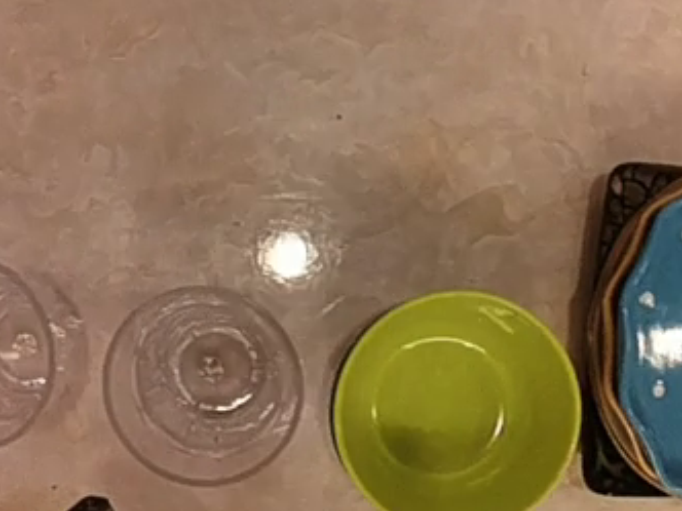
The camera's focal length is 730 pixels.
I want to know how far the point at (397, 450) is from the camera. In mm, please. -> 353 mm, roughly.
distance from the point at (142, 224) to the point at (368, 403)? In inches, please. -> My estimate is 6.0 in.
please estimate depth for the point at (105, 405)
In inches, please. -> It's 14.7 in away.
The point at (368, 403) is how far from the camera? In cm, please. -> The depth is 34.5 cm.
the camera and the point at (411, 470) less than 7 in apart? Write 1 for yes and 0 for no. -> 0
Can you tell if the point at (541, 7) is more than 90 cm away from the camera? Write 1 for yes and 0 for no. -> 0
